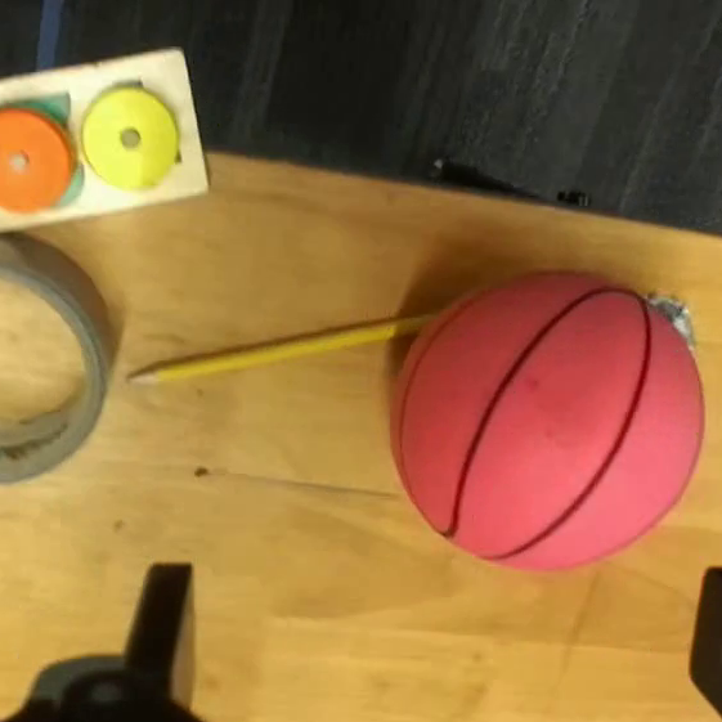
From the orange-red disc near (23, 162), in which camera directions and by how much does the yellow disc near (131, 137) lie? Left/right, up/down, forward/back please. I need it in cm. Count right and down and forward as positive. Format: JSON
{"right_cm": 3.7, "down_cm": -1.4, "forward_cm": 1.3}
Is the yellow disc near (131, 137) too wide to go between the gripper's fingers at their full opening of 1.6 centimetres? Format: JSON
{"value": true}
